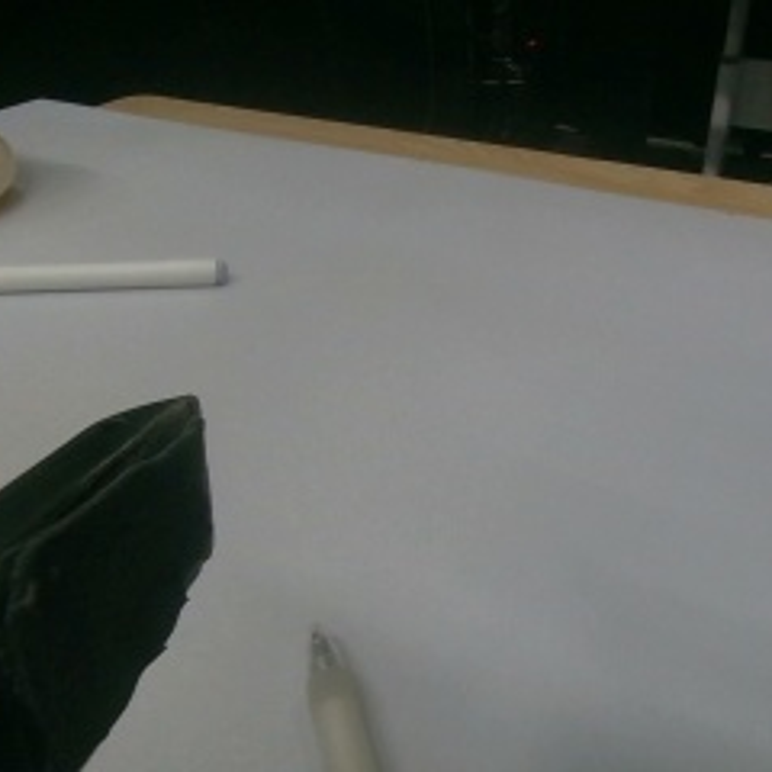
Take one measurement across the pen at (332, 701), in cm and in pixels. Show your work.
Physical size ~ 1.3 cm
Opposite edges: (311, 706), (364, 694)
Size in the image = sqrt((364 - 311)**2 + (706 - 694)**2) = 54 px
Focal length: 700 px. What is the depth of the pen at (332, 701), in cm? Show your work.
Distance = focal length * physical size / size in the image = 700 * 1.3 / 54 = 16.9 cm
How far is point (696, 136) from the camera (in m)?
1.762
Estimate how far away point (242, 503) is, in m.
0.227
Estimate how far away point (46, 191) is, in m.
0.444
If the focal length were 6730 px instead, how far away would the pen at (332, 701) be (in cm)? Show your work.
Distance = focal length * physical size / size in the image = 6730 * 1.3 / 54 = 162.0 cm
